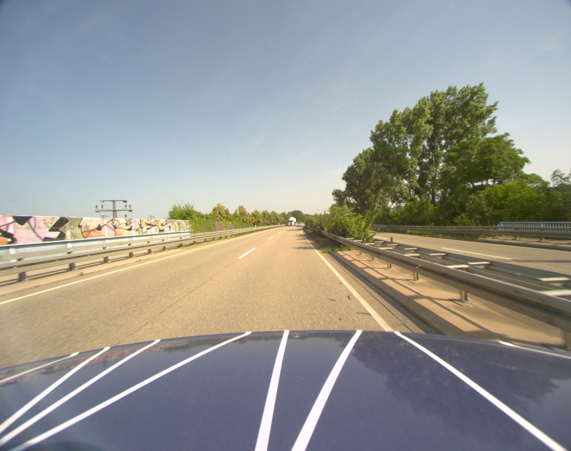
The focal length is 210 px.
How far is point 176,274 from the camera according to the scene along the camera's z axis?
7411 millimetres

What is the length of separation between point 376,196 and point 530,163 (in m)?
43.8

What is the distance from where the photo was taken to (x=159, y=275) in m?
7.31

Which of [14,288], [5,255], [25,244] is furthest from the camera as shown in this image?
[25,244]

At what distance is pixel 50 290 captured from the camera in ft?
19.0

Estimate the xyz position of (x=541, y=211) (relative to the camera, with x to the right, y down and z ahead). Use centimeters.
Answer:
(2088, -110, 1738)

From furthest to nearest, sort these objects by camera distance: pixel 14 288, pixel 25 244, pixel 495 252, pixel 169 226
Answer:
pixel 169 226, pixel 495 252, pixel 25 244, pixel 14 288

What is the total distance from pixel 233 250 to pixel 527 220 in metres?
22.1

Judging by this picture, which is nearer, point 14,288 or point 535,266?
point 14,288

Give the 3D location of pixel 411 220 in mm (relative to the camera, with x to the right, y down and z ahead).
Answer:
(17996, -705, 30642)

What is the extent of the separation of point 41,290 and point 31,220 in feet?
16.4

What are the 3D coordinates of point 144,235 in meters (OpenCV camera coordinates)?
(-9.72, 0.72, 14.92)

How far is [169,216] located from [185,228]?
4520 millimetres

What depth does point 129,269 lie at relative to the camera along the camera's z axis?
8.40 meters

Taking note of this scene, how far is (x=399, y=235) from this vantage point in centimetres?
2543

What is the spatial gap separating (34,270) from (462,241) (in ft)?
74.8

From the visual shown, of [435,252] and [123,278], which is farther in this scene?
[435,252]

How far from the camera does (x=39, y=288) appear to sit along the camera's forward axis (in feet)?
19.1

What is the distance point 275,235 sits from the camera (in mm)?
27381

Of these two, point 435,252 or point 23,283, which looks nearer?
point 23,283

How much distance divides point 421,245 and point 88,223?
20.3 meters

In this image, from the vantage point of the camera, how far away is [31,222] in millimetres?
8641

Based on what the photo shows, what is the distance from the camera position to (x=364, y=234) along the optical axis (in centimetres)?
1121
